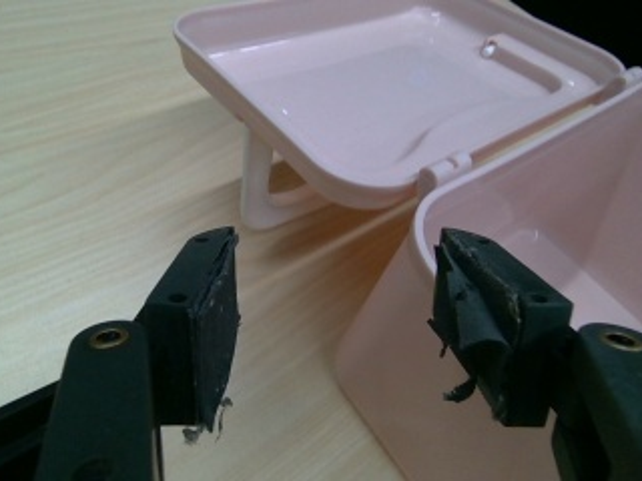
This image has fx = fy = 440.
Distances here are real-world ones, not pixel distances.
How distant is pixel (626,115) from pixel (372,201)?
about 18.2 centimeters

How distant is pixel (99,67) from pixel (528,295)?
about 36.5 centimeters

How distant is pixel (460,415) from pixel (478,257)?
about 8.8 centimeters

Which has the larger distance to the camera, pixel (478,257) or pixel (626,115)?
pixel (626,115)

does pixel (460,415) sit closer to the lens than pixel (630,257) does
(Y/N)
Y

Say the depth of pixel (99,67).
about 33.3 centimeters

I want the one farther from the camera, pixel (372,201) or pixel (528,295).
pixel (372,201)

